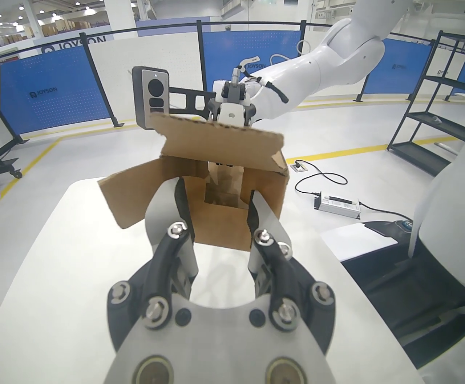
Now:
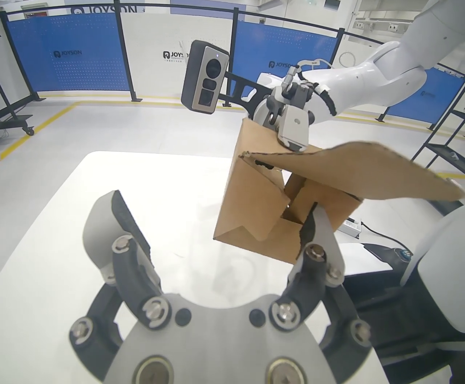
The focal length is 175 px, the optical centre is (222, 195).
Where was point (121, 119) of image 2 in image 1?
[106, 146]
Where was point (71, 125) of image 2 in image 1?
[57, 161]
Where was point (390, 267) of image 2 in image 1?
[395, 241]
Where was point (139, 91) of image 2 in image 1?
[120, 116]
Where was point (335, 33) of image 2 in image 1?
[298, 26]
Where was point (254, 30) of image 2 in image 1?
[220, 38]
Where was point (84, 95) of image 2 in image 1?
[66, 129]
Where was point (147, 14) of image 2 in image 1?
[116, 40]
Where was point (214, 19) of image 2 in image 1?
[179, 35]
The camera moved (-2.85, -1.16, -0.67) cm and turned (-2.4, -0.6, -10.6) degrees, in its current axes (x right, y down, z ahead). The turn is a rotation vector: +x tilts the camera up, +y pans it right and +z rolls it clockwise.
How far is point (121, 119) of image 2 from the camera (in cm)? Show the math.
Match in image 1: (106, 146)
Lens distortion: small
Without the rotation = (106, 146) rotated by (2.4, 0.6, 10.6) degrees = (119, 118)
Parallax in x = 119 - 121 = -2 px, too small to triangulate
Depth ~ 215.2 cm
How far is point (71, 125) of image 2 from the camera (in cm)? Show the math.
Match in image 1: (57, 161)
Lens distortion: too large to triangulate
Depth ~ 193.6 cm
